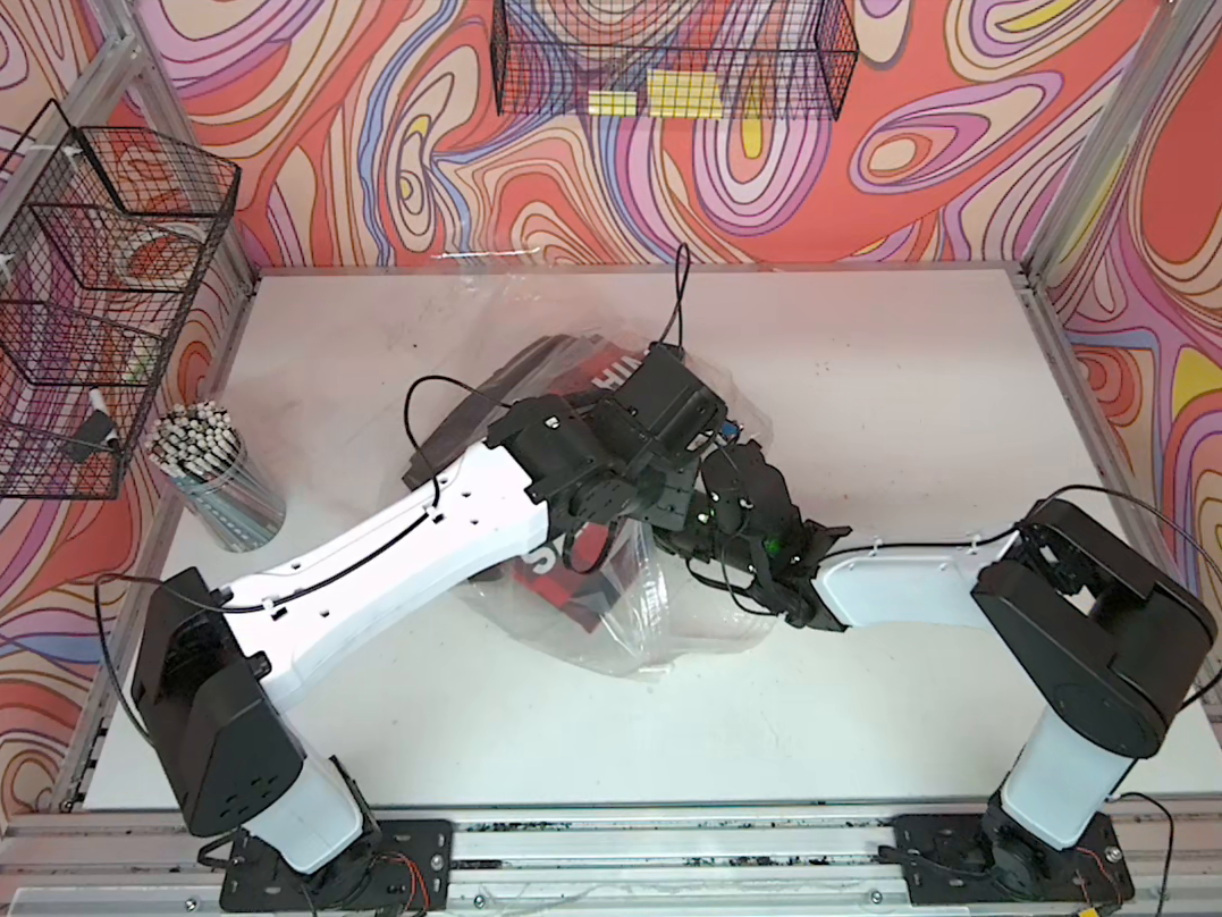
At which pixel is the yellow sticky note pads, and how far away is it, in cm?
(666, 98), 84.7 cm
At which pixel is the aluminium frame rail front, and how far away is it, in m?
(596, 902), 0.739 m
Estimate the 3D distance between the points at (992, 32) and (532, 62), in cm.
55.6
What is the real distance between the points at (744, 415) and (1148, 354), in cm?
52.2
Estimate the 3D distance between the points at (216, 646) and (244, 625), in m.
0.064
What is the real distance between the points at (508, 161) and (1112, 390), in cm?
86.4
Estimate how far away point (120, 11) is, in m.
0.923
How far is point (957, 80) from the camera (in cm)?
104.7
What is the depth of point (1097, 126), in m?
1.085
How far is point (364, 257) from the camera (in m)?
1.254
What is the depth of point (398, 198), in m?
1.176
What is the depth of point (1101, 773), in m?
0.543
